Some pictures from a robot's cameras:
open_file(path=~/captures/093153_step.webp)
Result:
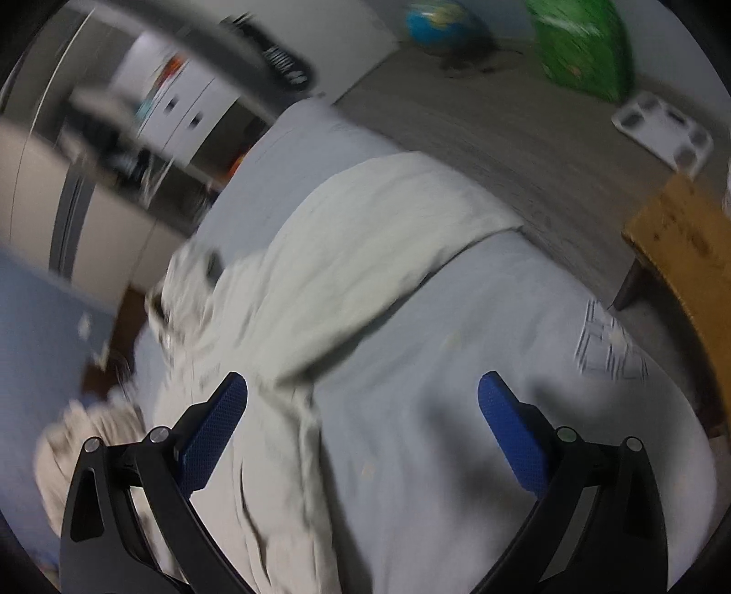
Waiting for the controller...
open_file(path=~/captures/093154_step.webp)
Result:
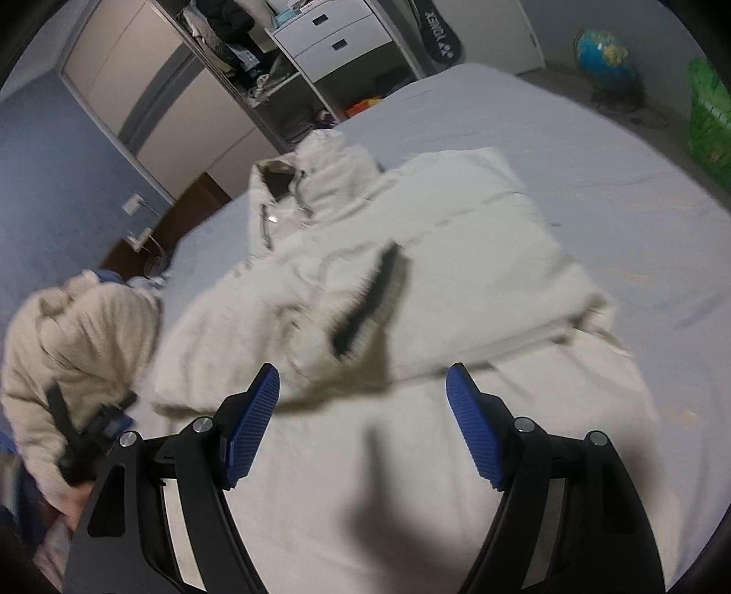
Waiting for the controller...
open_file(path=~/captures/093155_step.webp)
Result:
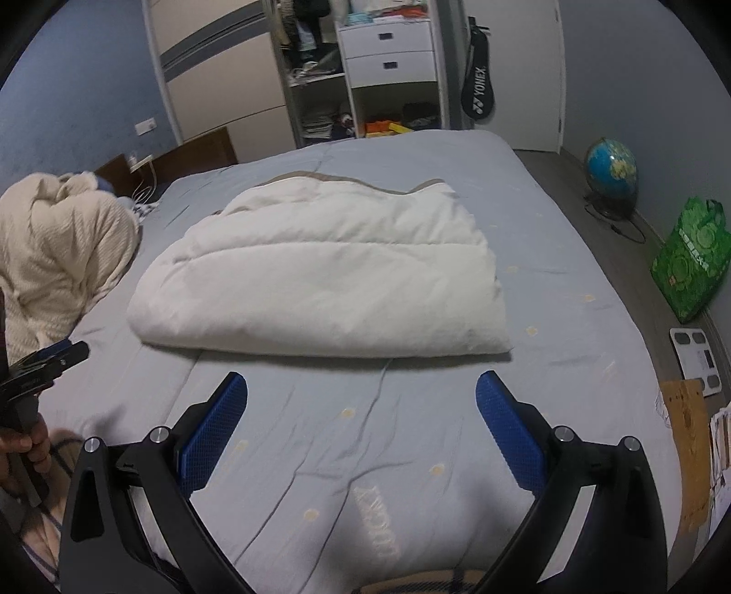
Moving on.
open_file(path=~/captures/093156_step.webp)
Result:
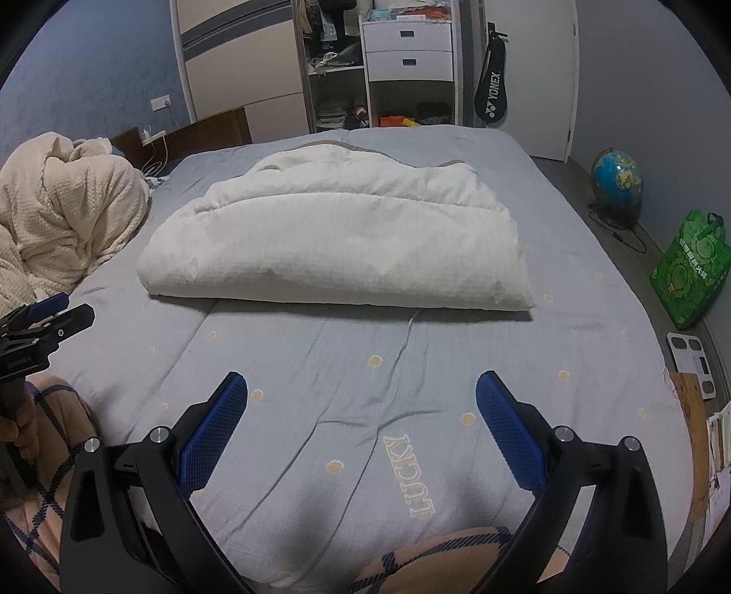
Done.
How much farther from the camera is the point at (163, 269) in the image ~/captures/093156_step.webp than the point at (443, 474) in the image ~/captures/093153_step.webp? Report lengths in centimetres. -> 18.6
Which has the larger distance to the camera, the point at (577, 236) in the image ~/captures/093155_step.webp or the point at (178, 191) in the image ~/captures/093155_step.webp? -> point at (178, 191) in the image ~/captures/093155_step.webp
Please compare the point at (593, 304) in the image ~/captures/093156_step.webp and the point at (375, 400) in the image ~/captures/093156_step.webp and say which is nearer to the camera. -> point at (375, 400) in the image ~/captures/093156_step.webp
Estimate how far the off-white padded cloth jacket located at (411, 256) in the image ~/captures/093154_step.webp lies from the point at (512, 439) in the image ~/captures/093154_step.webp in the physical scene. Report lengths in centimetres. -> 16.2
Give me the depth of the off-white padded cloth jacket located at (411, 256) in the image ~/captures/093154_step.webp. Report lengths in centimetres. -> 21.1
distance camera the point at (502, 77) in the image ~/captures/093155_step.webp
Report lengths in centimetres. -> 131.5
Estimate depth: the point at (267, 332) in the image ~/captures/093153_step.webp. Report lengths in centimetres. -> 28.0
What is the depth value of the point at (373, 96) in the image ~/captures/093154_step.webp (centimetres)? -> 147.8
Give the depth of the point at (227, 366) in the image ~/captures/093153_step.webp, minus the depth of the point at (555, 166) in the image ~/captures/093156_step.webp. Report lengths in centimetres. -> -127.7
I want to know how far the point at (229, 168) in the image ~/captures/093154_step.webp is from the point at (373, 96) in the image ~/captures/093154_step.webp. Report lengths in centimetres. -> 101.7
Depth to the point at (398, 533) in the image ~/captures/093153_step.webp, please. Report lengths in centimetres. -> 14.6
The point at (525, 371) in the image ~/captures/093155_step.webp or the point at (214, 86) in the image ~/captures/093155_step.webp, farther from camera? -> point at (214, 86) in the image ~/captures/093155_step.webp
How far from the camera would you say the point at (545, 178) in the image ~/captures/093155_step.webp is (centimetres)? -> 136.9
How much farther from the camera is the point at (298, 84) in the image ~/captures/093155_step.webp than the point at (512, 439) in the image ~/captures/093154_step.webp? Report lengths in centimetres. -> 121.6
